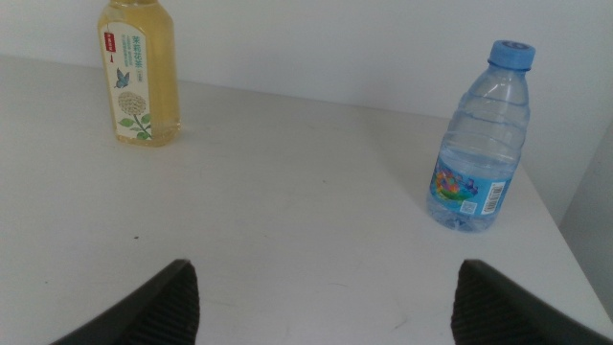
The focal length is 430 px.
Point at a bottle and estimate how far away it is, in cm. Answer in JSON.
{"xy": [484, 138], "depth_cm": 35.6}
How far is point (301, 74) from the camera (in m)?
0.622
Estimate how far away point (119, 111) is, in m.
0.443
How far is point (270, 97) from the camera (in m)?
0.637
